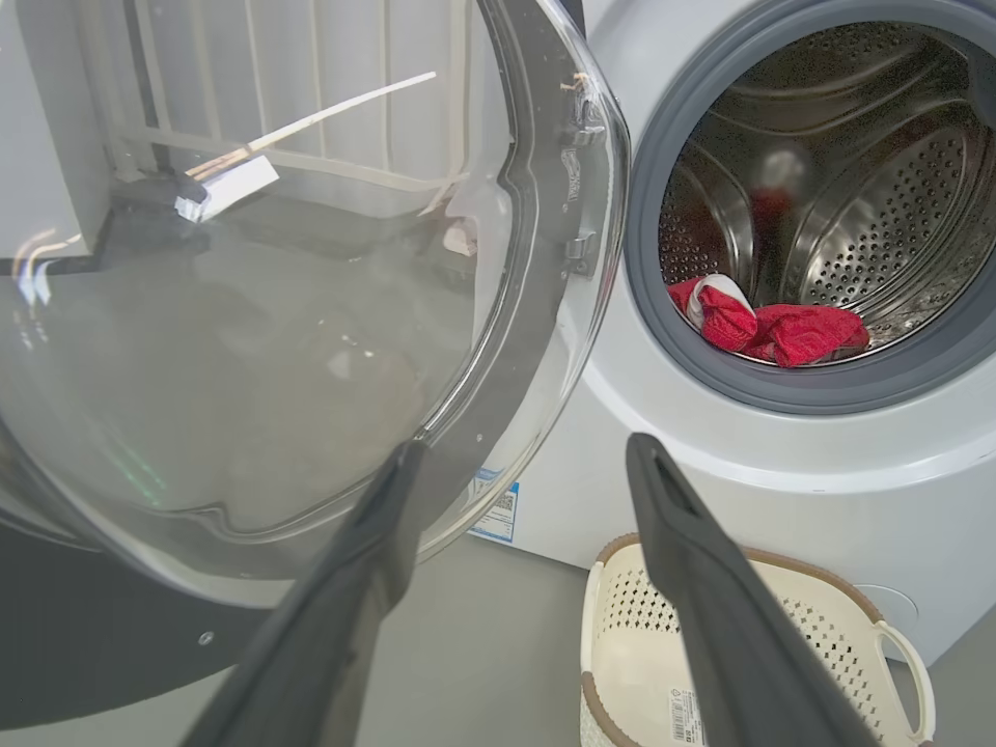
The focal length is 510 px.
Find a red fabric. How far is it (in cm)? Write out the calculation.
Position in the image: (804, 333)
Endpoints: (804, 363), (807, 305)
Apparent size = √((807 − 804)² + (363 − 305)²) = 58 px
Actual size ≈ 5.7 cm
Depth = focal length × actual size / apparent size = 510 × 5.7 / 58 = 50.1 cm
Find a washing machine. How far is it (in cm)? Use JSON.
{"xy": [933, 151], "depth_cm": 61.0}
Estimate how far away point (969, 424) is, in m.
0.43
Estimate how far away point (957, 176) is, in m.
0.61
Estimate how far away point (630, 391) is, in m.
0.50
